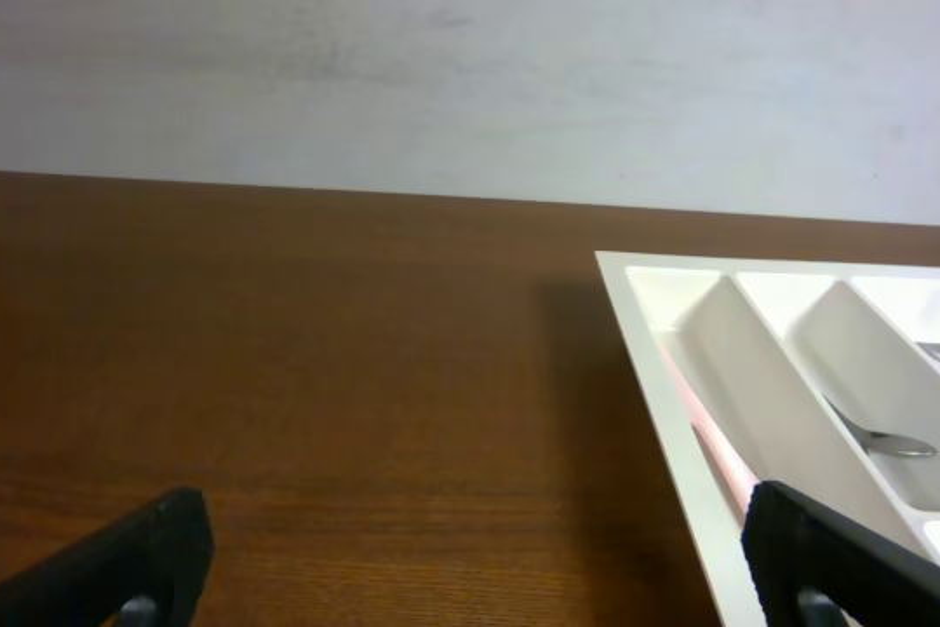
Is the metal spoon located at column 881, row 443 right of the gripper or left of it? Answer in JSON.
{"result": "right"}

In the direction the gripper is pointing, how far off is the metal spoon located at column 881, row 443? Measure in cm. Answer in JSON.
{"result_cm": 18.6}

